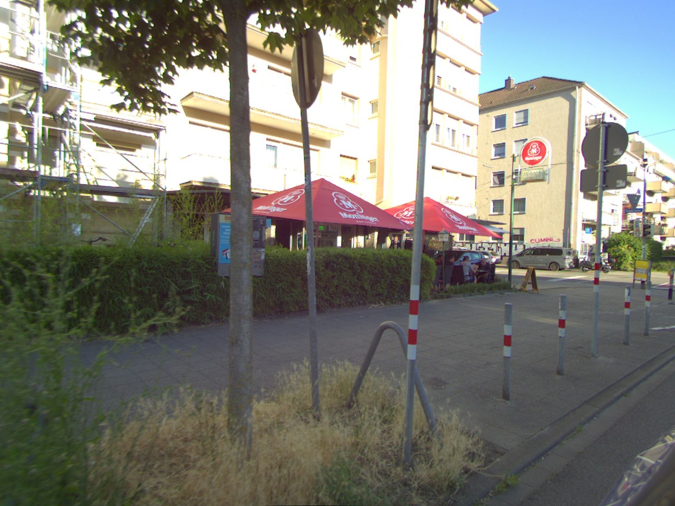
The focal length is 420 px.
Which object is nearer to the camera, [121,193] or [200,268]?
[200,268]

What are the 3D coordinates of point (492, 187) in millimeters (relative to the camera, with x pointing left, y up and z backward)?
(-15736, 6395, -43543)

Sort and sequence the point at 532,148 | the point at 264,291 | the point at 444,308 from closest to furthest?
the point at 264,291 < the point at 444,308 < the point at 532,148

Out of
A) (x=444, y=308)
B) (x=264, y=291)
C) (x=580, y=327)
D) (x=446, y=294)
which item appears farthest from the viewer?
(x=446, y=294)

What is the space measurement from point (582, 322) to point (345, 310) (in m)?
4.78

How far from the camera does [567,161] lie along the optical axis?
3861 centimetres

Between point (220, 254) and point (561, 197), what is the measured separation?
39.2 m

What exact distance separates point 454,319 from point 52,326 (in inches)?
268

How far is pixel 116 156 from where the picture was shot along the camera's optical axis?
42.0 feet

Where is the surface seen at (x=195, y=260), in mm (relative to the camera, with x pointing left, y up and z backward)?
(2289, -124, -6621)

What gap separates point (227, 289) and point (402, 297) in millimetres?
4801

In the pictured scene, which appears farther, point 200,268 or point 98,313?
point 200,268

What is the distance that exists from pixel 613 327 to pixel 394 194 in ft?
38.3

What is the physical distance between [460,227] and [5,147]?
41.7 ft

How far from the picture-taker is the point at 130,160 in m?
11.4

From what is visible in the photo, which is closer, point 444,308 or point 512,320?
point 512,320

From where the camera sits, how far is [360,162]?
19.8 metres

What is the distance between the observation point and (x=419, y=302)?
10400 mm

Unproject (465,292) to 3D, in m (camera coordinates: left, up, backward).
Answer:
(-3.63, -1.08, -12.22)

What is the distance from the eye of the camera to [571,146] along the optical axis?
38.3 m

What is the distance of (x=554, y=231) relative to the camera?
129ft

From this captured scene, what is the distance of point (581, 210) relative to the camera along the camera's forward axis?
3781 centimetres

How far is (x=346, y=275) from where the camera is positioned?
8645mm
